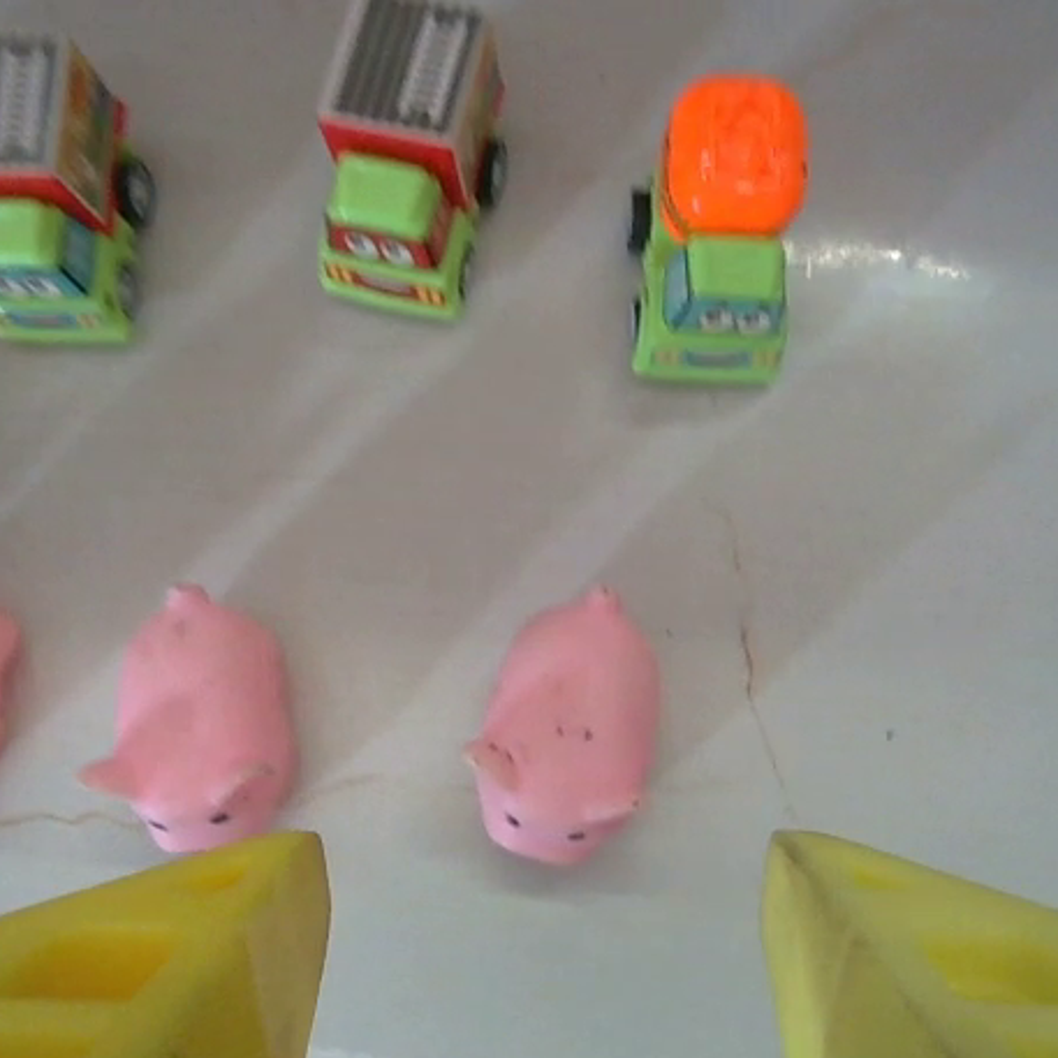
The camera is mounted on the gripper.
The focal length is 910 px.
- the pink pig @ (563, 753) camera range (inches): 6.0
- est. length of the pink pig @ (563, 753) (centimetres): 4.6
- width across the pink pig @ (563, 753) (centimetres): 3.0
